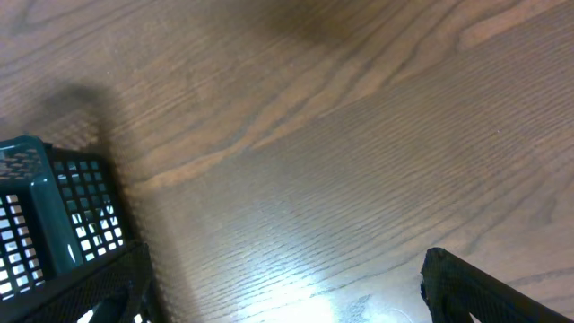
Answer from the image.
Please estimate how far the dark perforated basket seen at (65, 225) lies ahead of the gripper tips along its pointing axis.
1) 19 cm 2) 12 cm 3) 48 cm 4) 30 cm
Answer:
2) 12 cm
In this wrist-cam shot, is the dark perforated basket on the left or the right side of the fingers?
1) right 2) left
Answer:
2) left
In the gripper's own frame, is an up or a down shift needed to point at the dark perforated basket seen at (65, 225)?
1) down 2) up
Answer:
1) down
